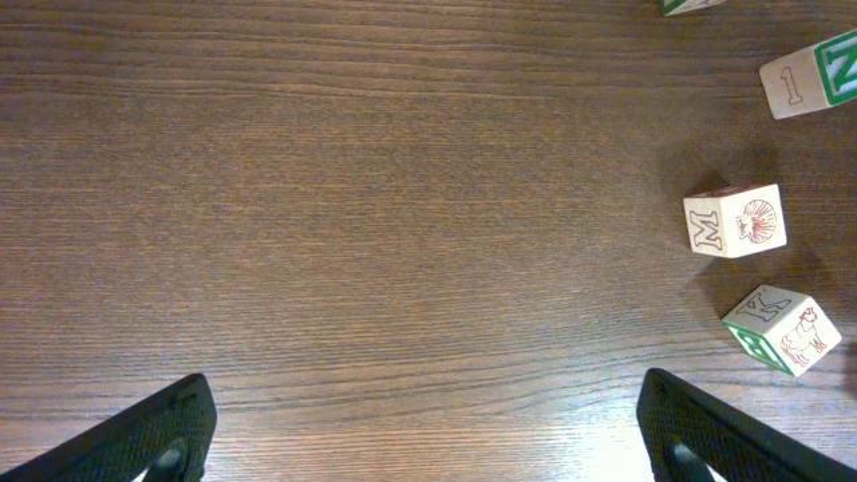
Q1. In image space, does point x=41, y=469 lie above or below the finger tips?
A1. Point x=41, y=469 appears below the finger tips in the 2D image.

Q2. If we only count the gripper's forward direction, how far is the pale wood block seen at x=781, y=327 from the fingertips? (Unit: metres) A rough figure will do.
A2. 0.10 metres or so.

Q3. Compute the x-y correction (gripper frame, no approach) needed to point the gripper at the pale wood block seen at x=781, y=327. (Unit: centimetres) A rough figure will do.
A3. Shift 17 centimetres to the right and 6 centimetres down.

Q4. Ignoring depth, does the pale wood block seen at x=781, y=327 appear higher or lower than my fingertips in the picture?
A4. In the picture, the pale wood block seen at x=781, y=327 appears higher than the fingertips.

